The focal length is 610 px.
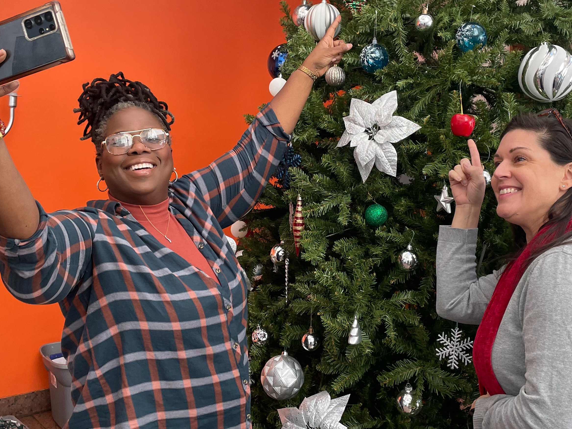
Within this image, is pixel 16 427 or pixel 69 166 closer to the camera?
pixel 16 427

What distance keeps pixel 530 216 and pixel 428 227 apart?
311 mm

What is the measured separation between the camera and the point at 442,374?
143cm

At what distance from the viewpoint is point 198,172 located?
1.40 metres

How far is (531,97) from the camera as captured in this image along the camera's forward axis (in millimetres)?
1431

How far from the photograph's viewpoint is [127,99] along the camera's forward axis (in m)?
1.24

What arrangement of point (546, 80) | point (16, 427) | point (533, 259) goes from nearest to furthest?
1. point (533, 259)
2. point (546, 80)
3. point (16, 427)

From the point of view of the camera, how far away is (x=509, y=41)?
1.53 metres

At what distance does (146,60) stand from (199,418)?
2564 millimetres

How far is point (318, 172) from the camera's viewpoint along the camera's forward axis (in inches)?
61.3

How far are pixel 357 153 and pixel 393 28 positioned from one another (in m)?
0.32

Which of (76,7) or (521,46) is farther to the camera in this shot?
(76,7)

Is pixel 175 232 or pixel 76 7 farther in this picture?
pixel 76 7

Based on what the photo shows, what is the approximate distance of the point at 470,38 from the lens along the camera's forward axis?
1.40 metres

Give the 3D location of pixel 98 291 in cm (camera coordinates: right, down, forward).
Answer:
(-33, 13, 110)

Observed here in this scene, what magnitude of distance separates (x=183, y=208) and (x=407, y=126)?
1.79 feet

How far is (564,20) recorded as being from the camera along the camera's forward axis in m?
1.46

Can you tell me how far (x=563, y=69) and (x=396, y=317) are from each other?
0.68 metres

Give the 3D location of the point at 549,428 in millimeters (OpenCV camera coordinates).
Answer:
(440, 359, 1001)

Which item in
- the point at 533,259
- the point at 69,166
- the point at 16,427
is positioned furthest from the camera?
the point at 69,166

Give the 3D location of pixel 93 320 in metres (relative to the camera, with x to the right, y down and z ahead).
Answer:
(-0.34, 0.19, 1.11)

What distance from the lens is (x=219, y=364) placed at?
116 centimetres

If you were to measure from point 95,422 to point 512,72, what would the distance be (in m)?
1.19
